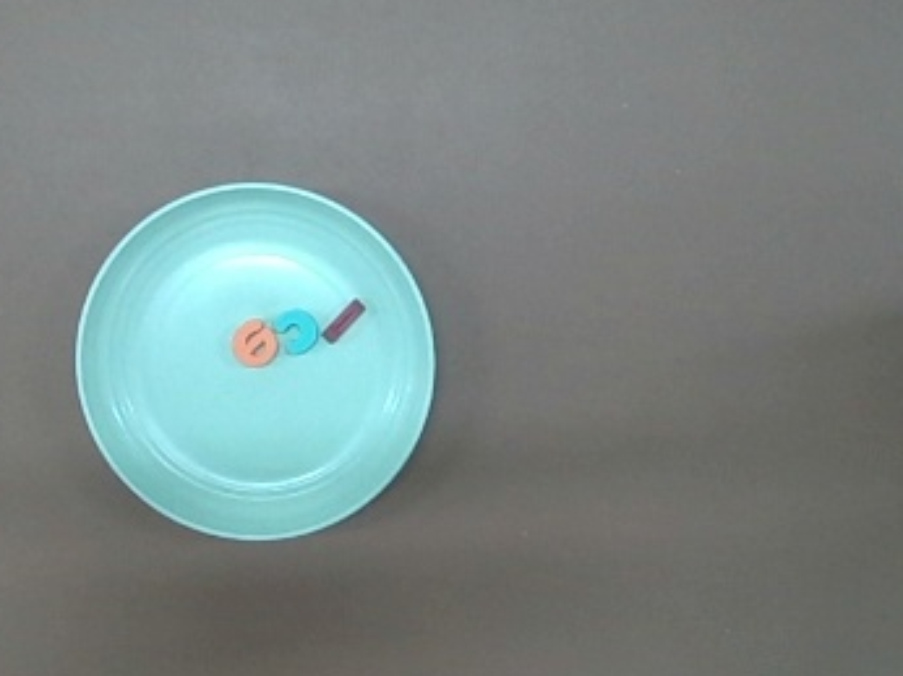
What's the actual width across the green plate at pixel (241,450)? 19.7 centimetres
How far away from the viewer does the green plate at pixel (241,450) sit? 57.9 centimetres
